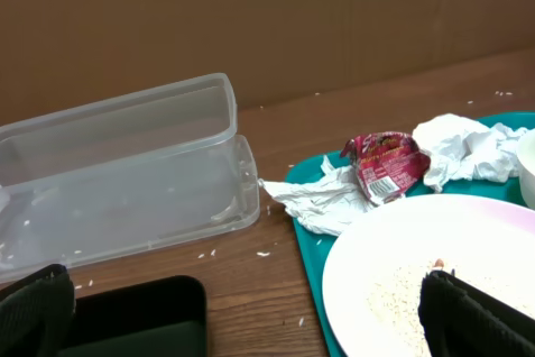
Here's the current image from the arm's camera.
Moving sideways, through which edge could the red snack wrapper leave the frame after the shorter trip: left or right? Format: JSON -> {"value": "right"}
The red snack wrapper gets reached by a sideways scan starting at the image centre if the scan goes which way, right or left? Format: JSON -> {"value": "right"}
